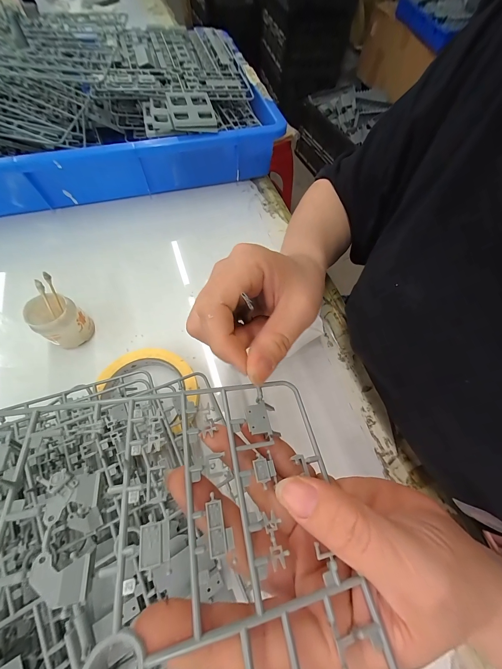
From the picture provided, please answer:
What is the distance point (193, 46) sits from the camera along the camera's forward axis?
1.444 feet

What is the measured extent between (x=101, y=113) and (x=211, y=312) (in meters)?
0.492

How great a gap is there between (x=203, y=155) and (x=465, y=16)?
1.803 m

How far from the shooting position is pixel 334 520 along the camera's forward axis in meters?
0.107

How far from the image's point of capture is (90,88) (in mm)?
374

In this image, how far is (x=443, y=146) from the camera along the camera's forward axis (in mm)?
181

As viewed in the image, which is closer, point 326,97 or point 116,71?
point 116,71

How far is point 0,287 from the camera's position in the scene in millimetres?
447

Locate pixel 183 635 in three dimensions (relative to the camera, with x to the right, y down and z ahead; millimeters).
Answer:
(-23, 104, 90)

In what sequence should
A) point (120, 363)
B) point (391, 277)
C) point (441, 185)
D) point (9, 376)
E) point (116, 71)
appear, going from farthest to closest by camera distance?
point (9, 376), point (116, 71), point (120, 363), point (391, 277), point (441, 185)

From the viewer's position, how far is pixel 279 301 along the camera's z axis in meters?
0.164

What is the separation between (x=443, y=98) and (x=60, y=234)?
445 millimetres

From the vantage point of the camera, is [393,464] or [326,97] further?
[326,97]

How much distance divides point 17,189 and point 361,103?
1.785 m

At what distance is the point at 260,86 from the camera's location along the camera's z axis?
1.336 ft

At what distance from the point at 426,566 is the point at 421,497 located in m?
0.059

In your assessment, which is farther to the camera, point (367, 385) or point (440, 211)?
point (367, 385)

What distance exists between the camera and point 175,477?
121mm

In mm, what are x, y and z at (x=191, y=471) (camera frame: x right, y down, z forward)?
(-28, 64, 120)

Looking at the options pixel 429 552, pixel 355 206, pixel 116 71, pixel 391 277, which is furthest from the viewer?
pixel 116 71

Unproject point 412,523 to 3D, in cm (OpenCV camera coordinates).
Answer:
(7.1, 8.3, 11.4)

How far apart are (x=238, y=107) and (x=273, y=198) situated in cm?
14.8

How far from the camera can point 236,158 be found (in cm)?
37.6
